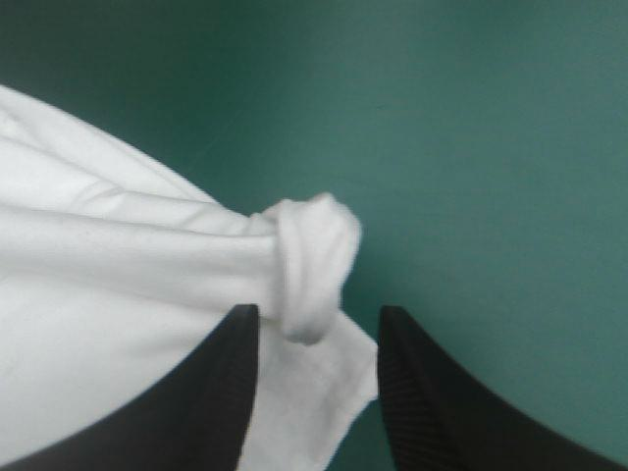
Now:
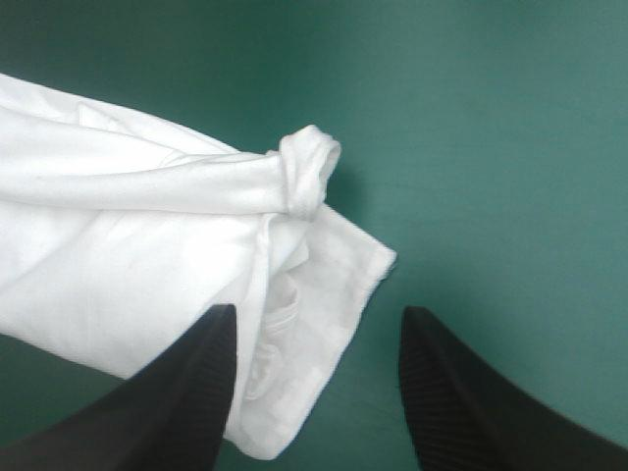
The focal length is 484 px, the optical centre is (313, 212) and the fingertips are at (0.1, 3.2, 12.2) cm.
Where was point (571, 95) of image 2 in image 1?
out of view
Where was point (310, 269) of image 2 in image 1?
[276, 371]
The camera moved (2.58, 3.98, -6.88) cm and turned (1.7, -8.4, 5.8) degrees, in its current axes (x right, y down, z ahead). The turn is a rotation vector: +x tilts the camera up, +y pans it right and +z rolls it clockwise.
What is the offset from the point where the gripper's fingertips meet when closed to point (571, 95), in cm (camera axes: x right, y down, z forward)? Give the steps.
Match in image 1: out of view, so can't triangulate
Depth ≈ 23.9 cm
Right of the camera ≈ 12.6 cm
Down from the camera ≈ -5.7 cm
From the fingertips = (right, down, depth) - fingertips = (12.6, -5.7, 23.9) - (0.1, 3.2, 12.2) = (12.5, -8.9, 11.7) cm
Between the fingers? no
